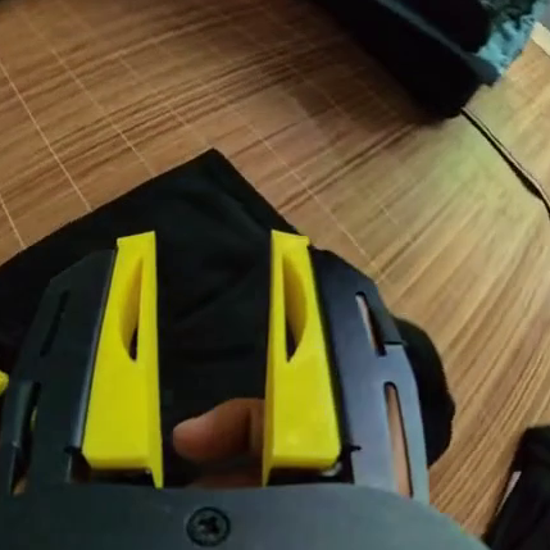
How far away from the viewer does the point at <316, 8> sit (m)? 0.526
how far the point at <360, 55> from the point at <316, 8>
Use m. 0.142
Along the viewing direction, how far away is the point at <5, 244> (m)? 0.270
